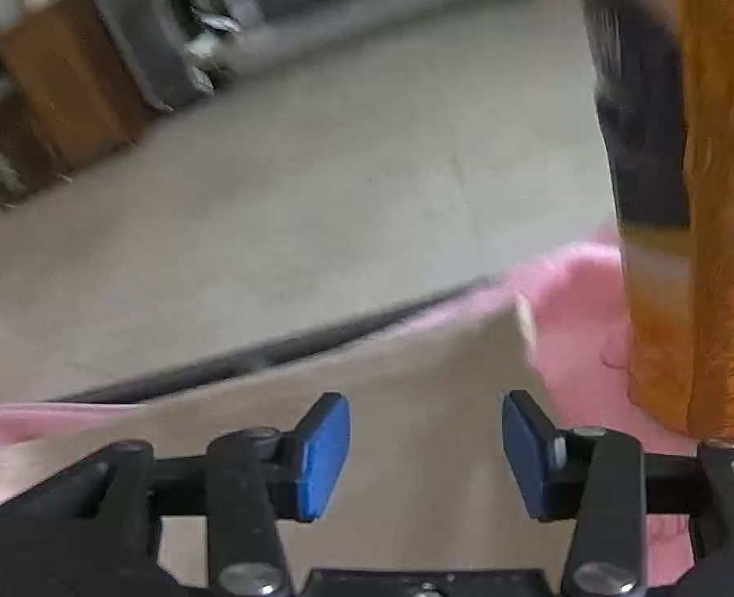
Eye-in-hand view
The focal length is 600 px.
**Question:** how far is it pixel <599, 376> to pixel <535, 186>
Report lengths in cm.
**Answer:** 83.0 cm

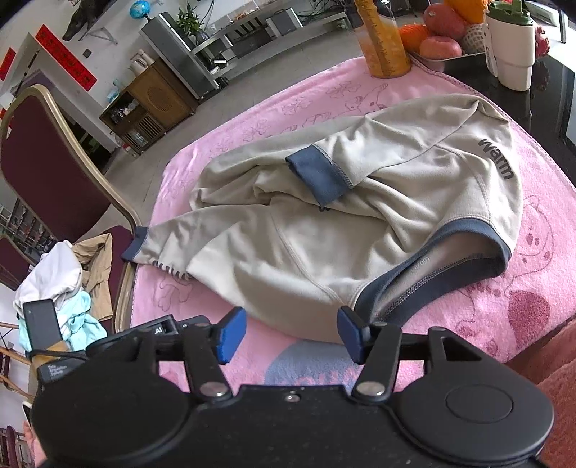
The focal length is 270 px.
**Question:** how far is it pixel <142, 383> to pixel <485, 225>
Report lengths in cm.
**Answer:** 25.5 cm

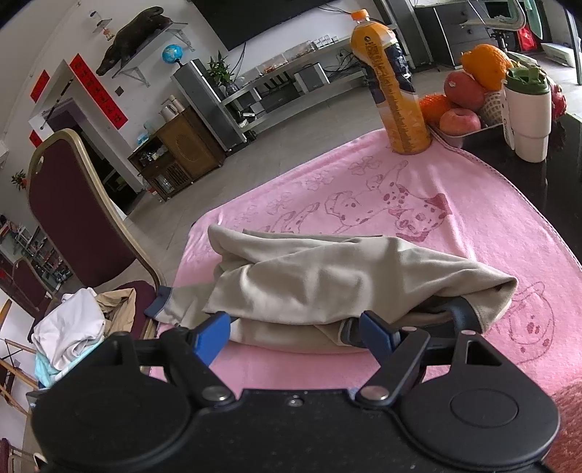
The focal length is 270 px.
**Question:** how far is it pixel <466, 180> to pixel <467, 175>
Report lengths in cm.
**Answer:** 1.2 cm

